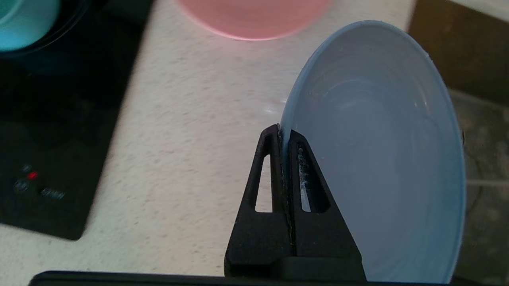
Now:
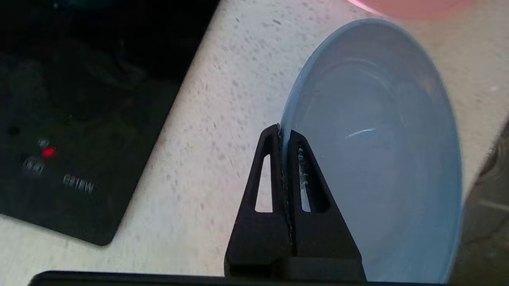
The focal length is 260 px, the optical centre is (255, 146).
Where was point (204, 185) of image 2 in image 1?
[146, 183]
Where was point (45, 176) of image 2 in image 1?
[29, 191]
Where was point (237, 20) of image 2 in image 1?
[153, 59]
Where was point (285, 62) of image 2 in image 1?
[193, 82]
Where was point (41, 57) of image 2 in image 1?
[20, 109]
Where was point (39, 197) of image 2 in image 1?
[26, 207]
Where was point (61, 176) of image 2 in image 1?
[40, 190]
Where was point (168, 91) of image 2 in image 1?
[110, 117]
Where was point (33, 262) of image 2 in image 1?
[26, 258]
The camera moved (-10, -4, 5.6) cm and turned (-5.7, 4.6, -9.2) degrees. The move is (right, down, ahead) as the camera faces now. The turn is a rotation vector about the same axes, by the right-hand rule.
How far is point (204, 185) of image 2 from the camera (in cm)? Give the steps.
Match in image 1: (146, 183)
Lens distortion: small
Corrected for the turn = (146, 183) rotated by (5.7, -4.6, 9.2) degrees = (119, 138)
Parallax in x = 119 - 204 = -85 px
Pixels from centre = 119 - 255 = -136 px
Depth = (focal length × move right - pixels from centre × move ahead) / parallax = (260 × (-10) - (-136) × 5.6) / (-85) = (-2600 - (-761.6)) / (-85) = -1838.4 / (-85) = 21.6 cm
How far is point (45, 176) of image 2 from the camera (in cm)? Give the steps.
Match in image 1: (29, 191)
Lens distortion: small
Corrected for the turn = (29, 191) rotated by (5.7, -4.6, 9.2) degrees = (-12, 126)
Parallax in x = -12 - 45 = -57 px
Pixels from centre = -12 - 255 = -267 px
Depth = (focal length × move right - pixels from centre × move ahead) / parallax = (260 × (-10) - (-267) × 5.6) / (-57) = (-2600 - (-1495.2)) / (-57) = -1104.8 / (-57) = 19.4 cm
